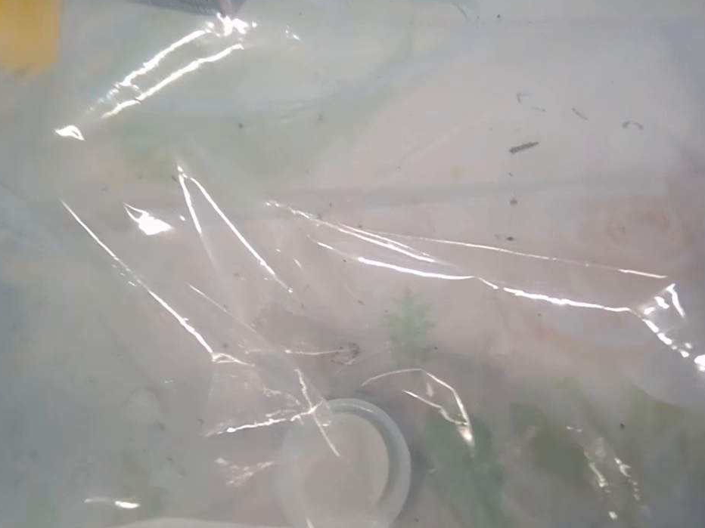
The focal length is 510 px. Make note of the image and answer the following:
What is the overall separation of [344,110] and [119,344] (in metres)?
0.16

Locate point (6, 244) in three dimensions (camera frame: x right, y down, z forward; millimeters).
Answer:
(-197, -9, 287)

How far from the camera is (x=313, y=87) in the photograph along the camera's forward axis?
29.7 cm

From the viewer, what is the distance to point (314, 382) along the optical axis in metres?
0.20

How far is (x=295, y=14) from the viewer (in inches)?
12.79

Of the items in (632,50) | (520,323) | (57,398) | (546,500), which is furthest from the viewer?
(632,50)

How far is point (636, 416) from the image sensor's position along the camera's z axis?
0.592 feet

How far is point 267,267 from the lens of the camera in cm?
23.4

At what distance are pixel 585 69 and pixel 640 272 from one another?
11.3 cm

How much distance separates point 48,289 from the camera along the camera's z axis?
0.26 meters

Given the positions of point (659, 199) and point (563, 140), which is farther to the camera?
point (563, 140)

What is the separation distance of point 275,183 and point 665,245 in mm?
174

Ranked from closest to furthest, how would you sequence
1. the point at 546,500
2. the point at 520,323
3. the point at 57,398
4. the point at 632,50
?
the point at 546,500, the point at 520,323, the point at 57,398, the point at 632,50

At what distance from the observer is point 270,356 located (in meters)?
0.21

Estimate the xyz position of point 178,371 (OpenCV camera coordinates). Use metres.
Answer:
(-0.078, 0.046, 0.222)

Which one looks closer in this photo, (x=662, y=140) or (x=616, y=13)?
(x=662, y=140)

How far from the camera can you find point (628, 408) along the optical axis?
0.597 ft

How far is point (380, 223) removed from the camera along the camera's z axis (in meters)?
0.24

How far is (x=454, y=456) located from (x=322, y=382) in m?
0.06

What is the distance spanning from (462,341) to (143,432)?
0.14 m

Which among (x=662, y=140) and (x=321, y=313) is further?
(x=662, y=140)

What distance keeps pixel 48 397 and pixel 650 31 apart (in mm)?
340

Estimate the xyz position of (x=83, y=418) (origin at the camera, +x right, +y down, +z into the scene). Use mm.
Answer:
(-124, 67, 224)
